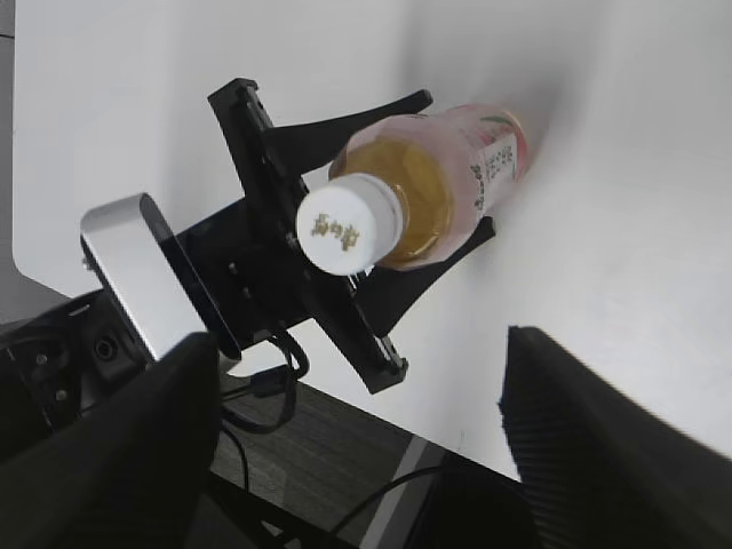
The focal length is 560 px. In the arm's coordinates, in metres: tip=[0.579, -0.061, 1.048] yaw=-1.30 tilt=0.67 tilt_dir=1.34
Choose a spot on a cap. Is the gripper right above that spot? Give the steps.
Cap: pixel (337, 222)
Spot straight below the gripper: (611, 248)
Error right in the image ≈ -0.034 m
Error up in the image ≈ 0.028 m
Image right, in the arm's axes = (cos(yaw), sin(yaw)) = (cos(-1.30), sin(-1.30)) = (0.267, -0.964)
Image up, in the arm's axes = (-sin(yaw), cos(yaw)) = (0.964, 0.267)
Move = error right × image right + error up × image up = -0.034 × (0.267, -0.964) + 0.028 × (0.964, 0.267) = (0.018, 0.040) m
New position = tip + move = (0.579, -0.061) + (0.018, 0.040) = (0.597, -0.021) m
Distance to move = √(0.018² + 0.040²) = 0.044 m
Lined up (within 0.02 m)? 0.044 ≥ 0.02, so no
